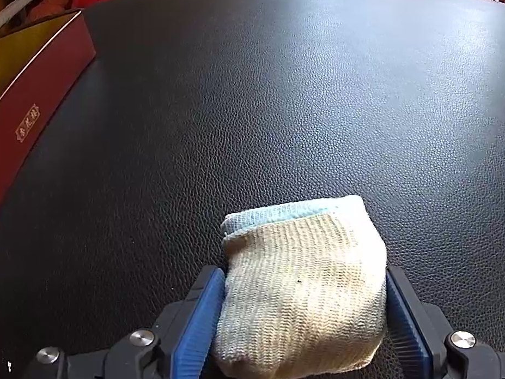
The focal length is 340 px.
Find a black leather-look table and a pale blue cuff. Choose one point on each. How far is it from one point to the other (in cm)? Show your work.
Black leather-look table: pixel (356, 86), depth ~ 24.3 cm
Pale blue cuff: pixel (270, 216), depth ~ 13.4 cm
Difference in the image plane ~ 10.2 cm
Depth difference = 24.3 - 13.4 = 10.9 cm
Distance = sqrt(difference in the image plane**2 + depth difference**2) = sqrt(10.2**2 + 10.9**2) = 14.9 cm
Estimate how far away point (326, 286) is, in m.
0.104
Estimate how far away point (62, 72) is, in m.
0.233
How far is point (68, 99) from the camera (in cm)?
24.3
